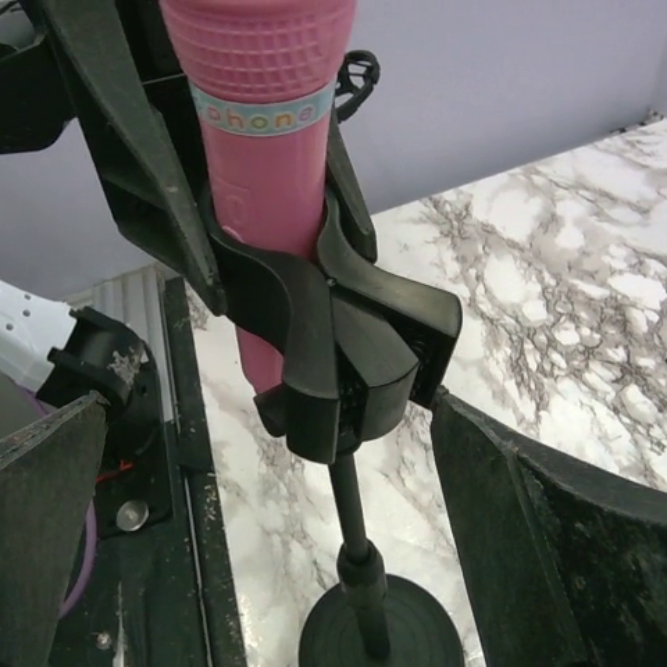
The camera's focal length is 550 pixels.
How far are you from the pink microphone? Measure from the fingertips. In centimeters, please. Roughly is fine.

8 centimetres

